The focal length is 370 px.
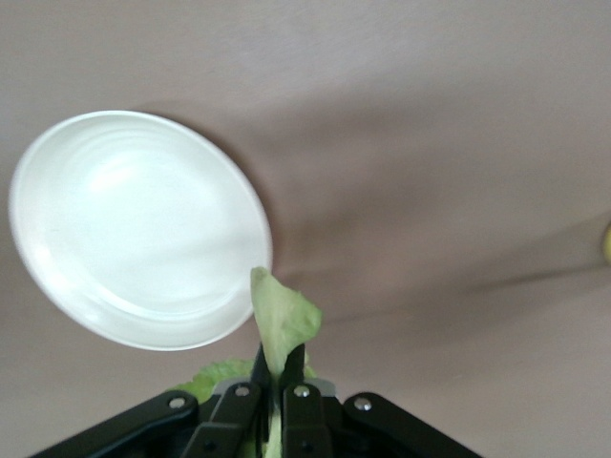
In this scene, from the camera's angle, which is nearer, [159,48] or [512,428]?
[159,48]

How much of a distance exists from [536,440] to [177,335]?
1.186 feet

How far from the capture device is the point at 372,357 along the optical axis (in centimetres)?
33.5

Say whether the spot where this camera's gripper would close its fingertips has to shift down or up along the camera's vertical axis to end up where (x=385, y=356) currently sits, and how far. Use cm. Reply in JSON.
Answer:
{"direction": "down", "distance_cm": 5.4}

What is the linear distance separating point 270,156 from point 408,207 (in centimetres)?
11.0

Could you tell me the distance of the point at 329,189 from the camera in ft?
0.914

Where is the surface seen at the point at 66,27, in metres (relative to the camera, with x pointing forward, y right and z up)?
(0.251, -0.165, 0.140)

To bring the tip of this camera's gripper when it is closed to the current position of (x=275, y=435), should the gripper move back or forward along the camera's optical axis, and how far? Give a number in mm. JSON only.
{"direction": "back", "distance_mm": 42}

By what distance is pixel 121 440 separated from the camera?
0.095 metres

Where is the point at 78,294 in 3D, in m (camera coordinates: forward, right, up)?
(0.317, -0.198, -0.055)

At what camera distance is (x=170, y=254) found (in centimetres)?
30.6

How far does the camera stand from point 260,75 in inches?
9.93

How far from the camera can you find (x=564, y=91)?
0.243 meters

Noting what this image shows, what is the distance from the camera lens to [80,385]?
37.5 cm

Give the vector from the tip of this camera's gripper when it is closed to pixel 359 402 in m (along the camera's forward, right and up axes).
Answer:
(-0.054, 0.026, 0.008)

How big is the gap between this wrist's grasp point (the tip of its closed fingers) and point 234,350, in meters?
0.197

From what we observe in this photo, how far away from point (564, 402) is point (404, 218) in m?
0.244

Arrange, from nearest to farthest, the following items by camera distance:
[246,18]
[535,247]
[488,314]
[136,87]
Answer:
[246,18]
[136,87]
[535,247]
[488,314]

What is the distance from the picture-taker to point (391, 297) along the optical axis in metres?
0.310

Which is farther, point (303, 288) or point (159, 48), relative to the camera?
point (303, 288)

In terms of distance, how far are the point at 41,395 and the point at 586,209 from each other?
0.534m

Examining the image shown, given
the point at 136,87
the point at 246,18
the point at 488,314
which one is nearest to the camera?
the point at 246,18

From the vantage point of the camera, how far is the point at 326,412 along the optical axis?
0.112 meters

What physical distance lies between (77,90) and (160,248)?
13.1cm

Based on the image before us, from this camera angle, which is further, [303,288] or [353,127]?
[303,288]

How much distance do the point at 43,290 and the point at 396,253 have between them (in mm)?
317

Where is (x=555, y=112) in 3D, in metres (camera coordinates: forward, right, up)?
(0.248, 0.168, 0.080)
